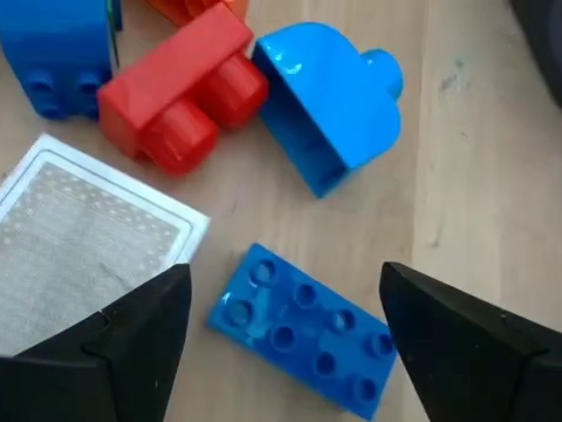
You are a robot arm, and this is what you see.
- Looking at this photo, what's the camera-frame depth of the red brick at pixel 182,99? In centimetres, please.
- around 13.5cm
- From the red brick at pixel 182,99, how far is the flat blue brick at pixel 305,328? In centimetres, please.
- around 9.3cm
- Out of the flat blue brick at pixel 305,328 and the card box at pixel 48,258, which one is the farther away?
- the flat blue brick
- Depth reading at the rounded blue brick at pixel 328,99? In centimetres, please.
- around 14.8cm
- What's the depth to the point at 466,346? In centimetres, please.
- around 7.2cm
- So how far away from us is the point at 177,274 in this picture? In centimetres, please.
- around 9.4cm
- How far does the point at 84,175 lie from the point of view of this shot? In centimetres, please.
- around 12.3cm
